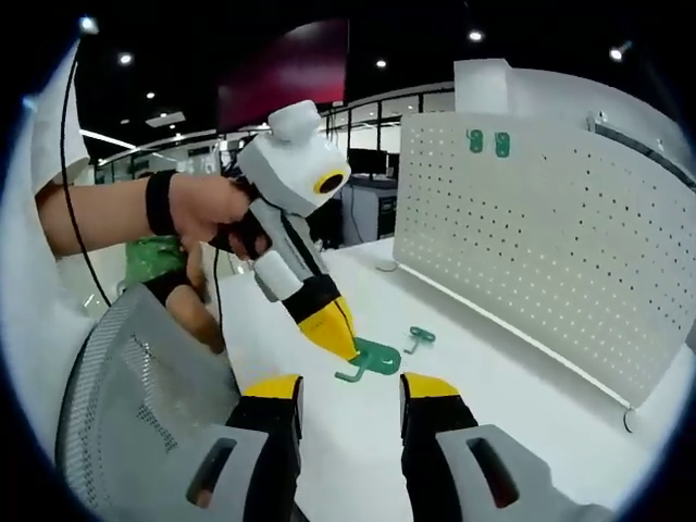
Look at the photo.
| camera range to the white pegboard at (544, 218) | 26 centimetres |
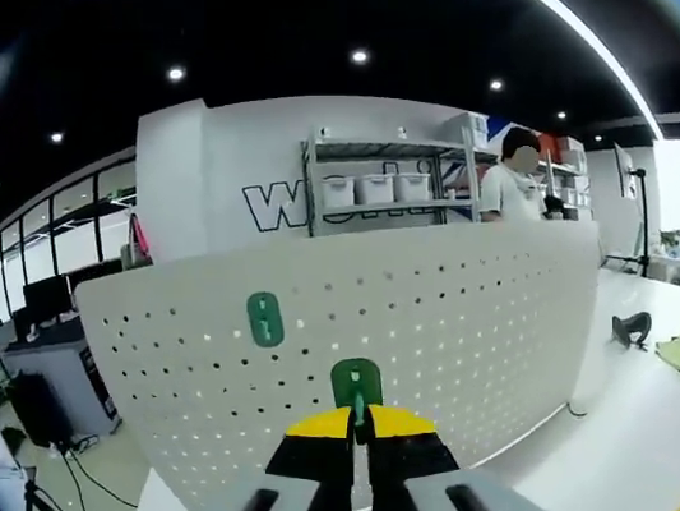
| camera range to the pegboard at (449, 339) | 24 centimetres |
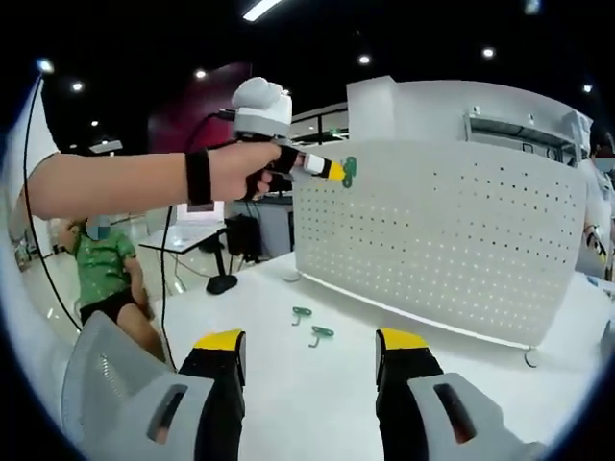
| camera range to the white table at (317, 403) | 22 centimetres |
